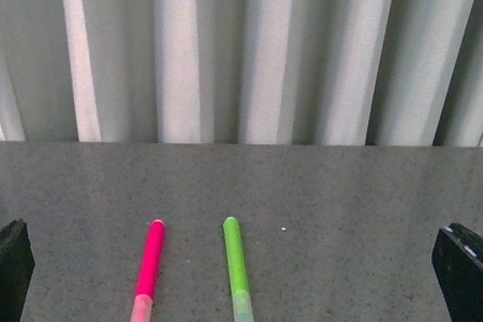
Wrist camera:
The green marker sits fourteen inches from the gripper's fingertips.
The pink pen sits fourteen inches from the gripper's fingertips.
